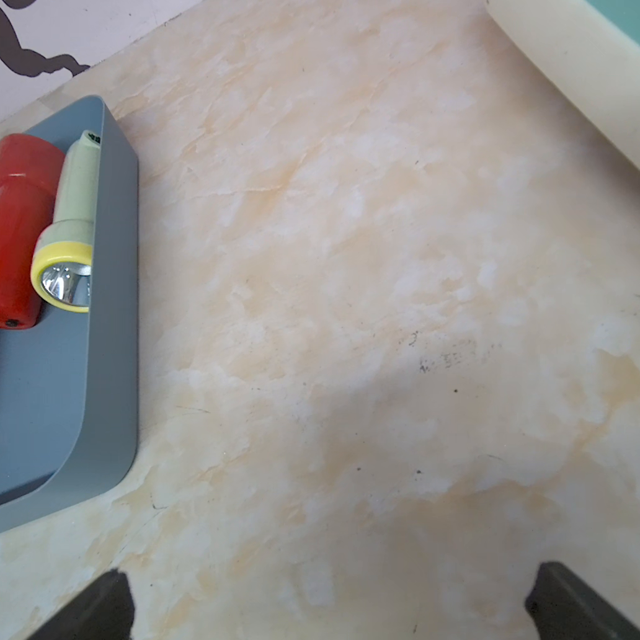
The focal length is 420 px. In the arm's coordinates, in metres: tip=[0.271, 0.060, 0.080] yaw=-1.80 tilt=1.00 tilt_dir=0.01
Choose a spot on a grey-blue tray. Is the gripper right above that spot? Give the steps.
Grey-blue tray: at (48, 450)
Where the gripper would land: (404, 598)
Gap right in the picture ≈ -0.197 m
Gap up in the picture ≈ 0.068 m
Picture right, in the arm's axes = (cos(yaw), sin(yaw)) = (cos(-1.80), sin(-1.80)) = (-0.227, -0.974)
Picture up, in the arm's axes = (-sin(yaw), cos(yaw)) = (0.974, -0.227)
Move = gap right * picture right + gap up * picture up = -0.197 * (-0.227, -0.974) + 0.068 * (0.974, -0.227) = (0.111, 0.176) m
Target = tip + move = (0.271, 0.060) + (0.111, 0.176) = (0.382, 0.236) m
Distance to move = sqrt(0.111^2 + 0.176^2) = 0.208 m
Lined up (within 0.02 m)? 0.208 >= 0.02, so no
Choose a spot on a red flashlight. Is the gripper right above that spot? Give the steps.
Red flashlight: at (2, 302)
Where the gripper would land: (404, 598)
Gap right in the picture ≈ -0.230 m
Gap up in the picture ≈ 0.150 m
Picture right, in the arm's axes = (cos(yaw), sin(yaw)) = (cos(-1.80), sin(-1.80)) = (-0.227, -0.974)
Picture up, in the arm's axes = (-sin(yaw), cos(yaw)) = (0.974, -0.227)
Move = gap right * picture right + gap up * picture up = -0.230 * (-0.227, -0.974) + 0.150 * (0.974, -0.227) = (0.198, 0.190) m
Target = tip + move = (0.271, 0.060) + (0.198, 0.190) = (0.469, 0.250) m
Distance to move = sqrt(0.198^2 + 0.190^2) = 0.274 m
Lined up (within 0.02 m)? 0.274 >= 0.02, so no
